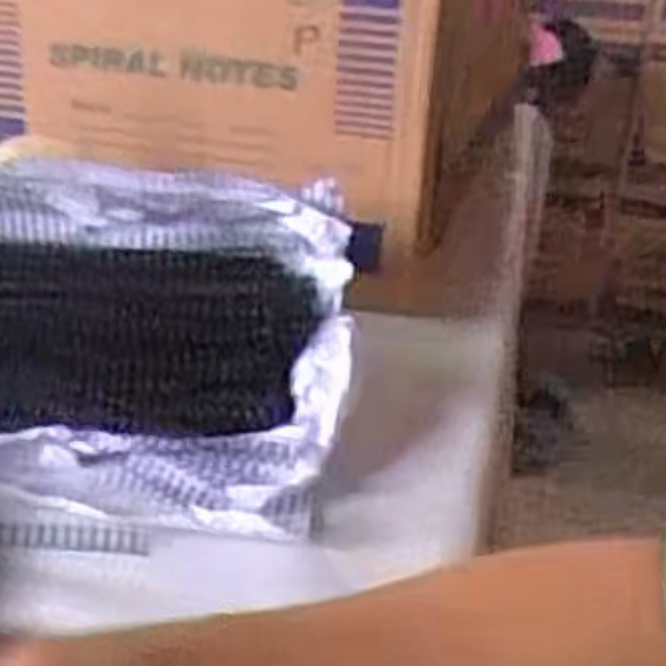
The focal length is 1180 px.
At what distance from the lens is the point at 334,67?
71.3 centimetres

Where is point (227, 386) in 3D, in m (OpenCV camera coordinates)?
(-0.053, 0.027, 0.592)

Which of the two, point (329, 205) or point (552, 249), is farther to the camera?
point (552, 249)

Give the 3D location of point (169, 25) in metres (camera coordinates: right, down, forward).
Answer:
(-0.099, -0.186, 0.716)

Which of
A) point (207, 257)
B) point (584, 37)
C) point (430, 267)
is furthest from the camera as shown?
point (584, 37)

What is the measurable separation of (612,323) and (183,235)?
160.6 centimetres

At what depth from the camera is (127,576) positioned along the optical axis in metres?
0.520

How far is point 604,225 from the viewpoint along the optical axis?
6.714 ft

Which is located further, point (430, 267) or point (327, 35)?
point (430, 267)

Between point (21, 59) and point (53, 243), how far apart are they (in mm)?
164

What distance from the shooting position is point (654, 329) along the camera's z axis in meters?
2.172

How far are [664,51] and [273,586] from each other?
170.8 cm

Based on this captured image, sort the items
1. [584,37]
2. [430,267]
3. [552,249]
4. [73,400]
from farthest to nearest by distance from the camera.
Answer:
[552,249], [584,37], [430,267], [73,400]

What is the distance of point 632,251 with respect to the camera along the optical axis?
2.091 metres

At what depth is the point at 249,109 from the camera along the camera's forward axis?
71.0cm

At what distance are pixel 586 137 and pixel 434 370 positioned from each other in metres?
1.335

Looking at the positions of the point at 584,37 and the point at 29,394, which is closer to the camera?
the point at 29,394

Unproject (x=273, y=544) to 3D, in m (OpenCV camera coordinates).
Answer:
(-0.027, 0.096, 0.530)

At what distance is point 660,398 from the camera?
7.414 feet

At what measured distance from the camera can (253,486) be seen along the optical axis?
1.814ft

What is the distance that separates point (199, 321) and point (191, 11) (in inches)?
8.37

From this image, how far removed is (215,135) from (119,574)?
31.7 cm

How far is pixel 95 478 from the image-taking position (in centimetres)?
56.1
